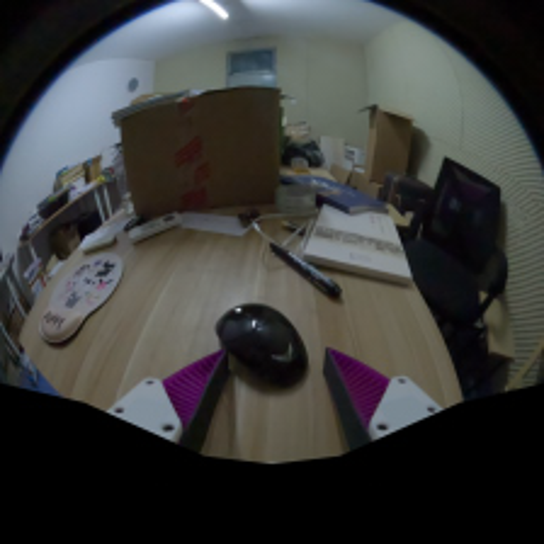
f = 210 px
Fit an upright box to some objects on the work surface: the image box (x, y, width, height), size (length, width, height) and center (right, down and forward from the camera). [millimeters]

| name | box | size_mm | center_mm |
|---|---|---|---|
| black computer mouse | [216, 304, 92, 82] | [88, 54, 44] | [-8, 70, 190] |

